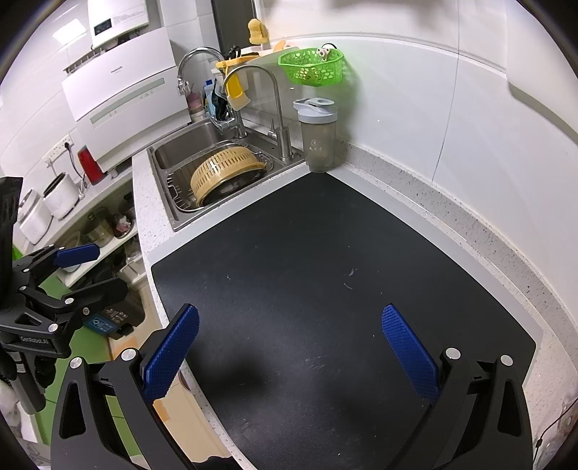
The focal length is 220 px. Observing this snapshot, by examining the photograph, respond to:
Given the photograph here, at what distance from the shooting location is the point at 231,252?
0.392 m

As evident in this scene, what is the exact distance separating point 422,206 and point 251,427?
0.498 meters

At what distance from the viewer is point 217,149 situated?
714 millimetres

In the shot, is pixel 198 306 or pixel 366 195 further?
pixel 366 195

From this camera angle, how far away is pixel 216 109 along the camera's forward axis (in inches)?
33.60

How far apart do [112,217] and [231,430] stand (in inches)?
58.52

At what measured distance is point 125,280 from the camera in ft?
3.863

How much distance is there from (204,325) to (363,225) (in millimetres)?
327

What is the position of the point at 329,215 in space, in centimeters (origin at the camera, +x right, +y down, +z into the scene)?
(7.6, -5.8, 42.4)

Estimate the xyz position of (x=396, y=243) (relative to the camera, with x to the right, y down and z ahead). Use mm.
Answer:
(190, -3, 367)

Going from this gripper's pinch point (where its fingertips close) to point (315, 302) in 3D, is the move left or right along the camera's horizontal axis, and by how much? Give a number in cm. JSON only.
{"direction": "right", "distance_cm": 3.6}

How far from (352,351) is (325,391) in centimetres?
6.5

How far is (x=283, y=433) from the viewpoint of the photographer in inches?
8.00

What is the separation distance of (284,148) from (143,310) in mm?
1386

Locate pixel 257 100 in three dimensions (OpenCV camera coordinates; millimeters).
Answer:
(-128, -554, 712)

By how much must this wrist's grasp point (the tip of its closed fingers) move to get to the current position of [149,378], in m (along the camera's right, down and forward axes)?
(-0.053, 0.012, -0.071)

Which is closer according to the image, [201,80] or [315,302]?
[315,302]

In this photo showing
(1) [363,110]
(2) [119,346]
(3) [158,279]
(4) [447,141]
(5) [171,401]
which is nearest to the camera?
(4) [447,141]

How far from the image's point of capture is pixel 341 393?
0.231m

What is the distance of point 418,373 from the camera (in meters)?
0.069

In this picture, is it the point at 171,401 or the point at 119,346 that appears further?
the point at 119,346

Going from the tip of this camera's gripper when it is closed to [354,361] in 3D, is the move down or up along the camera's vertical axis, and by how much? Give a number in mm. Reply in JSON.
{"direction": "down", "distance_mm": 117}

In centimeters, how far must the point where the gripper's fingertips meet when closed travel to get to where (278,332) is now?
18.6

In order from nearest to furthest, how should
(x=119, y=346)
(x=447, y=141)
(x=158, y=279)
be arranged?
(x=447, y=141) → (x=158, y=279) → (x=119, y=346)

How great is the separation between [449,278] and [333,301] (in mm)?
212

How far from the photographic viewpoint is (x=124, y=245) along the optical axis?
4.165 feet

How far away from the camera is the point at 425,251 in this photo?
34.7 cm
